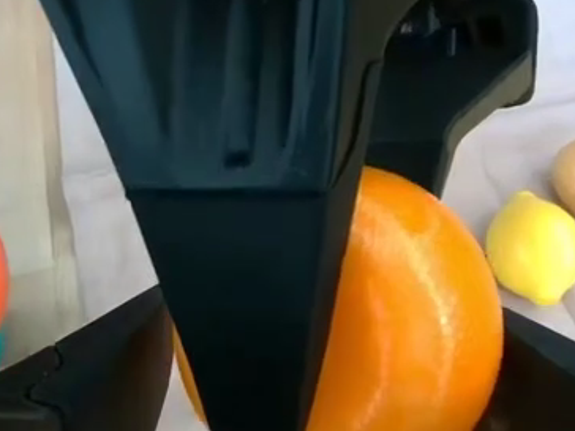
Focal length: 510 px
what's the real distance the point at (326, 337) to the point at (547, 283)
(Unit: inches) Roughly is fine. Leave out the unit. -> 8
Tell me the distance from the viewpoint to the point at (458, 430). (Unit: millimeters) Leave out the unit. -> 75
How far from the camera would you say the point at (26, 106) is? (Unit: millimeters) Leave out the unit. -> 306
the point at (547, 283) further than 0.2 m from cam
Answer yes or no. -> Yes.
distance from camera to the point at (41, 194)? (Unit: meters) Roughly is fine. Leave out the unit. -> 0.27
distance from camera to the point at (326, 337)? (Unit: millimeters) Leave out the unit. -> 68
